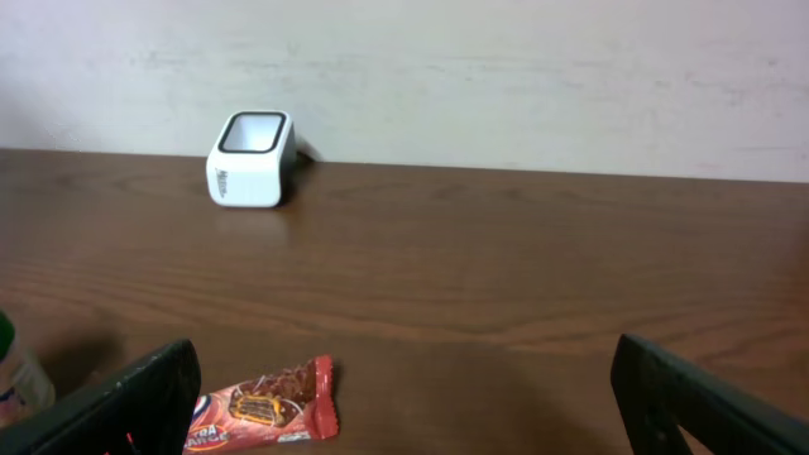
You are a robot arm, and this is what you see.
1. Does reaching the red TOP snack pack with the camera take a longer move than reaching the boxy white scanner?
no
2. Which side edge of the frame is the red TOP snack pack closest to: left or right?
left
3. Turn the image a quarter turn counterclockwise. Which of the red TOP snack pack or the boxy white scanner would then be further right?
the red TOP snack pack
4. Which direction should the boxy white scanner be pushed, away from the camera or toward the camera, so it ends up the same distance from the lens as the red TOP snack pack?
toward the camera
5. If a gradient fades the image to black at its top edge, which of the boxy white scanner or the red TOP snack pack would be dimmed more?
the boxy white scanner
